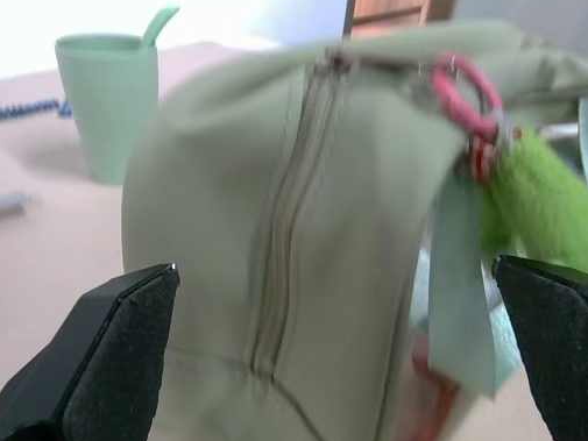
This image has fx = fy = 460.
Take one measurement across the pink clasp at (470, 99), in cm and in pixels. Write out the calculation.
Physical size ≈ 2.2 cm
Endpoints: (433, 66), (497, 123)
Apparent size = √((497 − 433)² + (123 − 66)²) = 86 px
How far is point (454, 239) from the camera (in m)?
0.108
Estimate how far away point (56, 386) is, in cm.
6.0
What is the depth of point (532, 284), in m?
0.088
